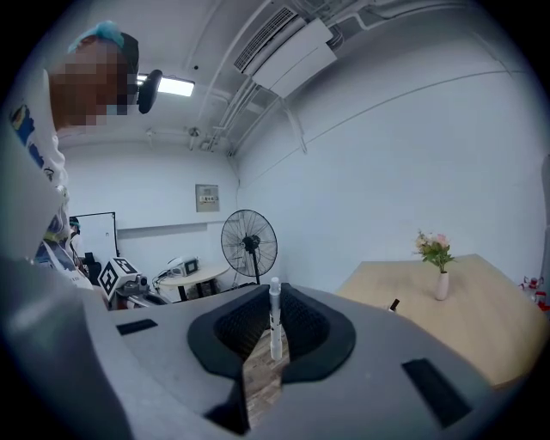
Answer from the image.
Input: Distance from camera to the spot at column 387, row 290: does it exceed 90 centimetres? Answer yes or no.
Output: no
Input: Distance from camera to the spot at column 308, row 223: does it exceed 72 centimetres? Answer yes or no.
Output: yes
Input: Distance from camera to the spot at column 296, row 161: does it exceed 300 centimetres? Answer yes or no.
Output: no
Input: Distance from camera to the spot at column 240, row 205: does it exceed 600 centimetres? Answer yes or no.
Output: no
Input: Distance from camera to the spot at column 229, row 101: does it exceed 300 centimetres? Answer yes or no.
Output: no
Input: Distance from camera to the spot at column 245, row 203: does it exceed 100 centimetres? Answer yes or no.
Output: yes
